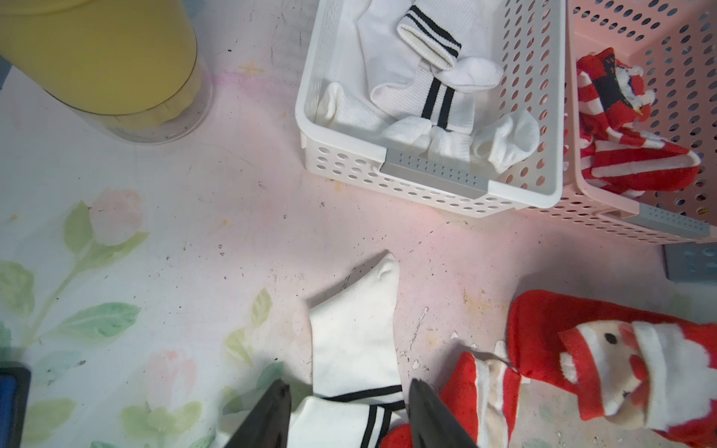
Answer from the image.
how far is the white sock located at (506,142) in front of gripper along the direction its pointing
I need it in inches. Answer: 6.9 inches.
how far left-right is the white basket located at (526,24) relative to the hand
I need it in inches. Answer: Right by 7.4 inches.
At what distance from the camera does the white basket located at (526,24) appear? I need it in inches. Answer: 10.5 inches.
what's the in-plane offset to the white sock located at (506,142) from the tool tip's line
I need it in inches. Answer: Right by 5.5 inches, then up by 2.3 inches.
In the hand cam, gripper up or down to aim squarely at the white basket located at (526,24)? Answer: Up.
